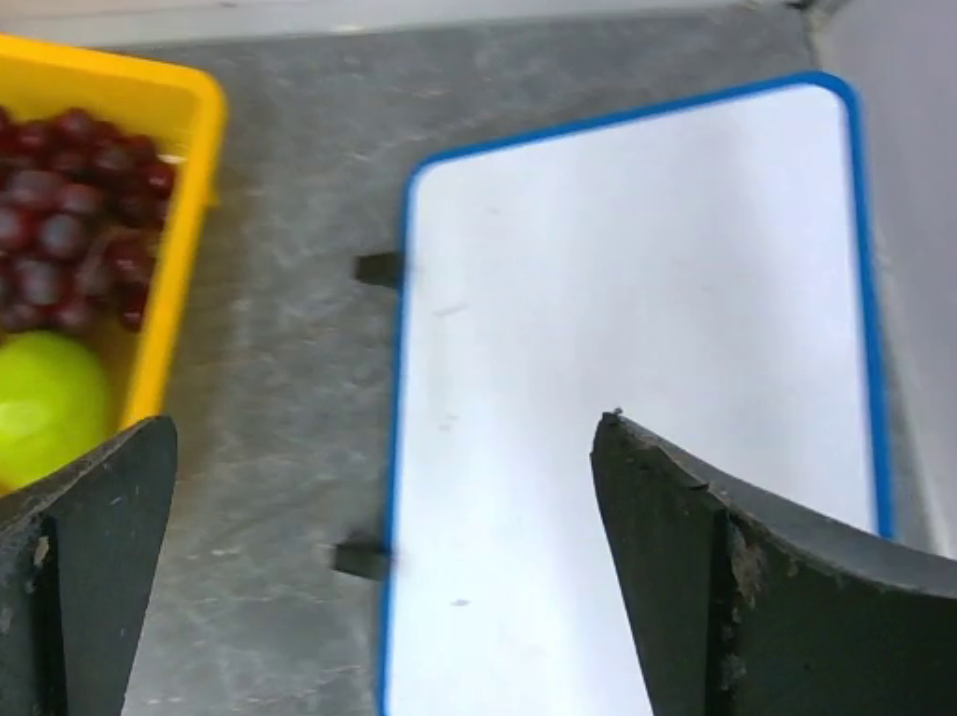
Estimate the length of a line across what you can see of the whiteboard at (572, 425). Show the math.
Real span ≈ 20.9 cm
Edge pixels: (394, 418), (884, 439)
Apparent span = sqrt((884 - 394)^2 + (439 - 418)^2) = 490 px
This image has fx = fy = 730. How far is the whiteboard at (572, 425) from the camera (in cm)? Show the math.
Distance = focal length * real span / apparent span = 730 * 20.9 / 490 = 31.1 cm
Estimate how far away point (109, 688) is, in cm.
11.3
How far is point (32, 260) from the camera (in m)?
0.327
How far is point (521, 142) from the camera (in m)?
0.366
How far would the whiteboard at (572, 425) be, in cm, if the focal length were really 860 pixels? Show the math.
Distance = focal length * real span / apparent span = 860 * 20.9 / 490 = 36.7 cm
